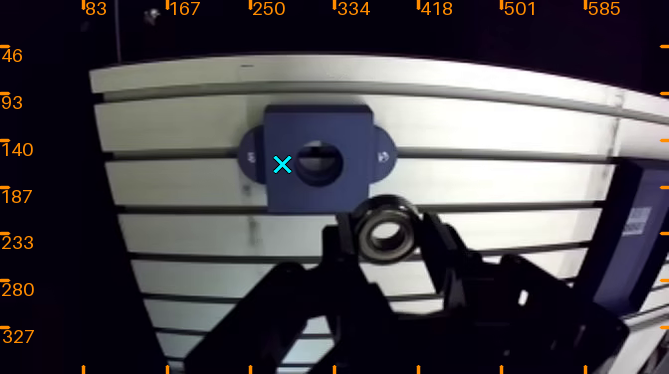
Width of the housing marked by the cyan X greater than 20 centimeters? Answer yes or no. No.
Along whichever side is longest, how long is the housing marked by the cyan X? ~11.9 centimeters.
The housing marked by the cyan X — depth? ~26.6 centimeters.
